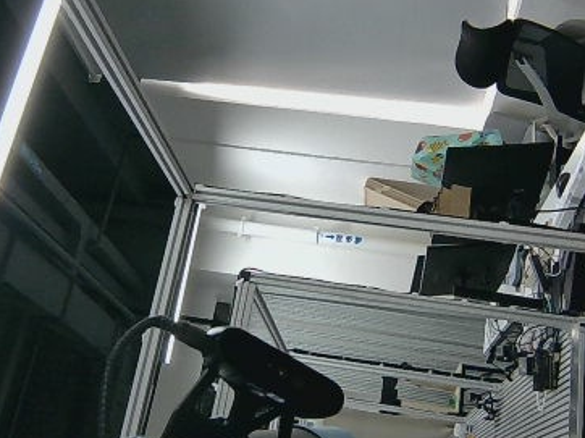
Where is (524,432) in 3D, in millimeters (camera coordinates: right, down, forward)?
(766, 705, 2456)

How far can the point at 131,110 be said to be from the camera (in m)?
1.220

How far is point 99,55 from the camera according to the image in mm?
1067

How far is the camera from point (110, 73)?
111.3cm

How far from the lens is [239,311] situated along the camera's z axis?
2.132m

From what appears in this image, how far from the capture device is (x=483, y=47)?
3.048 metres

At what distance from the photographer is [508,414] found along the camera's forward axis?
2.768m

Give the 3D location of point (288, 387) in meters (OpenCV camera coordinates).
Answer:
(-0.002, 0.096, 0.429)

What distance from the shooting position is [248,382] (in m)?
0.421

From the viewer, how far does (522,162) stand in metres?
2.260

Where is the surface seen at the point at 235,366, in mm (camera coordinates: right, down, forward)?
(-32, 81, 414)

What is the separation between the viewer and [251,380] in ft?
1.372
